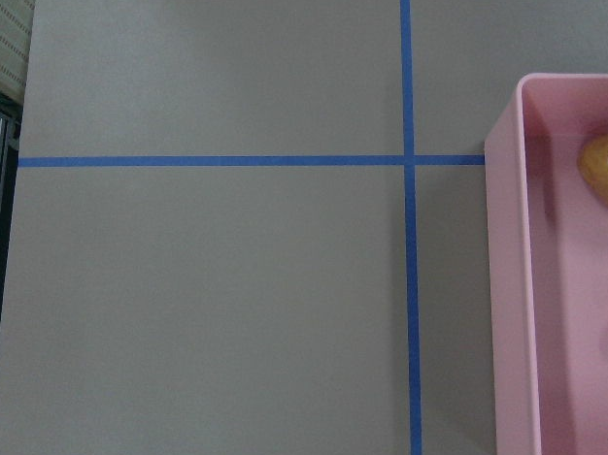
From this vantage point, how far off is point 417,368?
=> I'd estimate 399 millimeters.
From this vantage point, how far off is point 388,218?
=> I'd estimate 420 millimeters.
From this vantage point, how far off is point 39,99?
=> I'd estimate 455 millimeters.
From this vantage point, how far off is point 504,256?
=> I'd estimate 361 millimeters.
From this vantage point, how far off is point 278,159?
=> I'd estimate 434 millimeters.
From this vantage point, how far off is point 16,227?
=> I'd estimate 438 millimeters.
